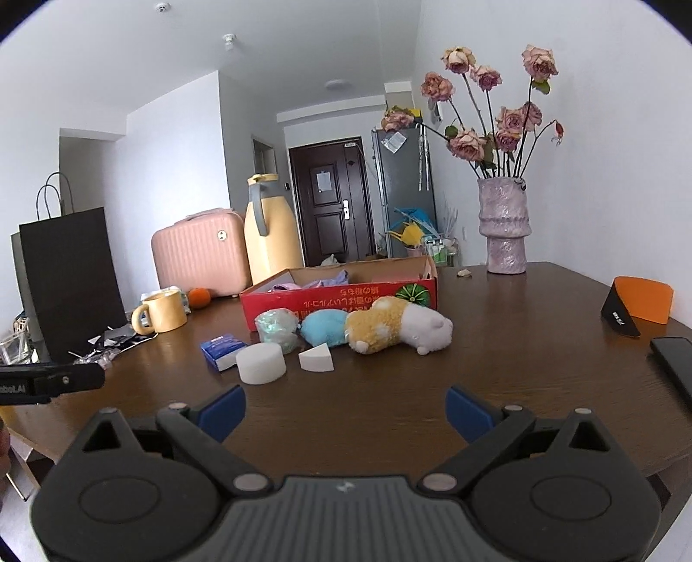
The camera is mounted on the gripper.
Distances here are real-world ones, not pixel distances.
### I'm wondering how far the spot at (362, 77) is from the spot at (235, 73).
Roughly 1.56 m.

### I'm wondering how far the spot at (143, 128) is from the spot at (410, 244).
Roughly 3.22 m.

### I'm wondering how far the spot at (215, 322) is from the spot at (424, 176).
Roughly 2.95 m.

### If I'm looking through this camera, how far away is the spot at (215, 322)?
Roughly 0.64 m.

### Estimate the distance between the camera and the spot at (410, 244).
Roughly 2.83 m.

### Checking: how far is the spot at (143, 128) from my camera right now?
Roughly 2.64 m.

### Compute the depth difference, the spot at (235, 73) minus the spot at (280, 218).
Roughly 1.81 m.

